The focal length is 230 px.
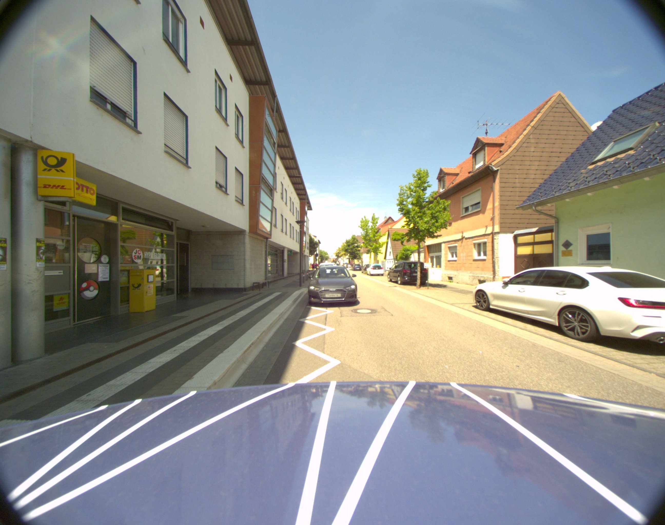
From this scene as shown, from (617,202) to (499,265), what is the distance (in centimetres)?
569

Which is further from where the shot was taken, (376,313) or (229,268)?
(229,268)

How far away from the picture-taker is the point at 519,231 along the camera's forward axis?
12.9 meters

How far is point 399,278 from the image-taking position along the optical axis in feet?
55.1

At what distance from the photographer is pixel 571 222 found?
9.14 metres

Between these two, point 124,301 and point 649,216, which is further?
point 649,216

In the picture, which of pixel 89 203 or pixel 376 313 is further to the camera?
pixel 376 313

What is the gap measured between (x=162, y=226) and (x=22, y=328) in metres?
5.76

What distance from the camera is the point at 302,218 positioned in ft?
104

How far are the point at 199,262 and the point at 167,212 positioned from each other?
5.17 metres

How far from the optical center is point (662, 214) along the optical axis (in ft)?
21.9

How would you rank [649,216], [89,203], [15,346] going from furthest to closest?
1. [649,216]
2. [89,203]
3. [15,346]

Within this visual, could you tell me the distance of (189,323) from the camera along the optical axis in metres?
5.94

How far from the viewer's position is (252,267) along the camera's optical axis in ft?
40.8

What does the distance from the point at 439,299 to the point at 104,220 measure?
12.9 metres

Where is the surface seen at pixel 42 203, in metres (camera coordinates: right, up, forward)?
(-4.10, 0.87, 3.28)

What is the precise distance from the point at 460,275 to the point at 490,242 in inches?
145

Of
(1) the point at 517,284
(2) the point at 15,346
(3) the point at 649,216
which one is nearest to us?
(2) the point at 15,346

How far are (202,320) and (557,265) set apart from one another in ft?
43.4

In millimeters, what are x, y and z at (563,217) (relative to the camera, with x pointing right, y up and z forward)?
(9329, 1934, 9505)

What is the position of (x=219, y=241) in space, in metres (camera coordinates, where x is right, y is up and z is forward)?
(-5.57, 1.15, 11.40)

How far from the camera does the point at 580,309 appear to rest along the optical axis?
14.8 ft

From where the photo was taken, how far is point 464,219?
16.3 meters
